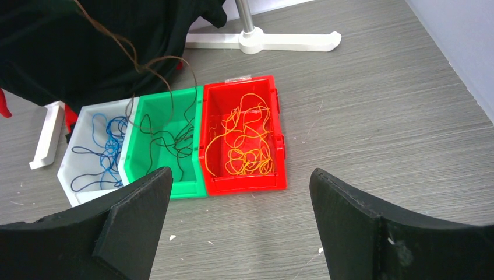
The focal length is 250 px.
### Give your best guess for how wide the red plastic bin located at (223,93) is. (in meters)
Around 0.120m, I'd say.

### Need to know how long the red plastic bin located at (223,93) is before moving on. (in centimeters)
Best guess, 18.2cm.

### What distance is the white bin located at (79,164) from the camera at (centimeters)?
The white bin located at (79,164) sits about 43.5cm away.

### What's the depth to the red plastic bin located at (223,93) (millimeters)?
436mm.

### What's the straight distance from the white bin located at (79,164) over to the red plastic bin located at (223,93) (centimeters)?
Best guess: 28.0cm.

